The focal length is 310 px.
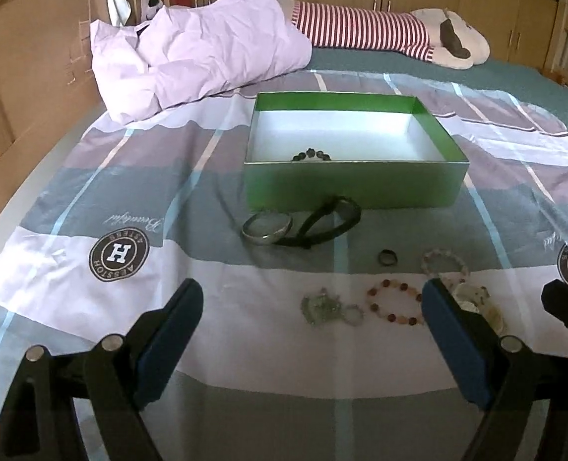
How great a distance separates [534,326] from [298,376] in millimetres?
256

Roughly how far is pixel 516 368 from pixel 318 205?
0.32 metres

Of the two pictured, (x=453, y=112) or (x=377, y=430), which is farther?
(x=453, y=112)

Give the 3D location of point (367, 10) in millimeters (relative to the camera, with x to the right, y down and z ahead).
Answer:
(310, -845, 918)

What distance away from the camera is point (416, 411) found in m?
0.21

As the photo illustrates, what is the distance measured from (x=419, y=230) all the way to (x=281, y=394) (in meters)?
0.24

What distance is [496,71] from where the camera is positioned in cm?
89.2

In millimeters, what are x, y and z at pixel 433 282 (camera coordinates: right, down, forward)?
(56, 21, 104)

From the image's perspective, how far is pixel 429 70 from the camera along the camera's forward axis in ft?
2.63

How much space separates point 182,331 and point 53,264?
335mm

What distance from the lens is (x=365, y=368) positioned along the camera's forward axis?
0.785 feet

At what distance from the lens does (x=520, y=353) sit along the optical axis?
0.06 m

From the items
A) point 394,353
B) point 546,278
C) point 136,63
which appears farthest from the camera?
point 136,63

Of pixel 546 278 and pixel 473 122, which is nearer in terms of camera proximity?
pixel 546 278

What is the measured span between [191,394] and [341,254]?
208 millimetres

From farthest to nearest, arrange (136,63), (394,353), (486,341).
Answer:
1. (136,63)
2. (394,353)
3. (486,341)

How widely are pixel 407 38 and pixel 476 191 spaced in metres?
0.81

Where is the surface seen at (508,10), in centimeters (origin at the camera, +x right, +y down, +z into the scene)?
(107.6, -104.8, 87.7)

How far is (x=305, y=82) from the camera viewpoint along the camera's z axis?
668mm

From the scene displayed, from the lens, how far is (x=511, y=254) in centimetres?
30.8

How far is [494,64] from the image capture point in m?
0.97

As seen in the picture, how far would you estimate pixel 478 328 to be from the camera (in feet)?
0.25
